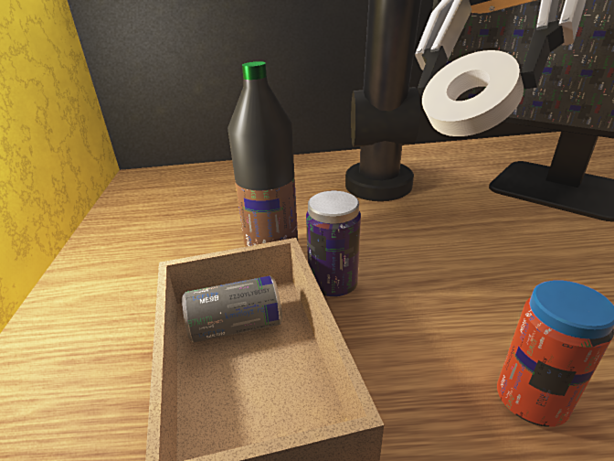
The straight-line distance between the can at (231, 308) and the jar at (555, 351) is 33.2 cm.
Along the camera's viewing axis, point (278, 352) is 49.9 cm out.
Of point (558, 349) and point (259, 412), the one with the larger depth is point (259, 412).
